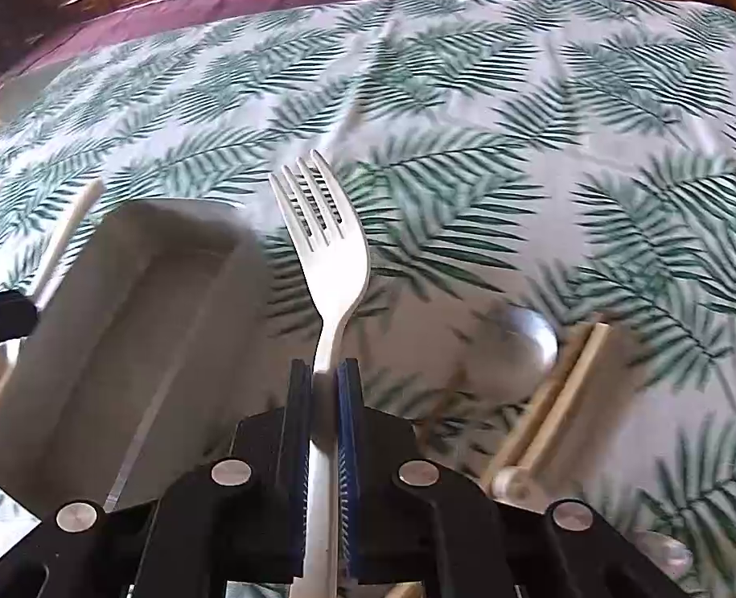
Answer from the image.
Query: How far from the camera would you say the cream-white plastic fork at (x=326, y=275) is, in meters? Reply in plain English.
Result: Around 0.16 metres.
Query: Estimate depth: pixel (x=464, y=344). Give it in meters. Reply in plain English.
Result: I'd say 0.26 metres.
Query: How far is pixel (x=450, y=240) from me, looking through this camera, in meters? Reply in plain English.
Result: It's 0.31 metres away.
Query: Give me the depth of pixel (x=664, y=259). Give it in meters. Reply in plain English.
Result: Maybe 0.27 metres.
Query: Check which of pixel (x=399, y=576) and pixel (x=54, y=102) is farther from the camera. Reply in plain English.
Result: Pixel (x=54, y=102), it's more distant.
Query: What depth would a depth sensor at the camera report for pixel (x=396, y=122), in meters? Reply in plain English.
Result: Around 0.39 metres.
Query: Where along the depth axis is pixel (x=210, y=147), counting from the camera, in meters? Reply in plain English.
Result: Close to 0.42 metres.
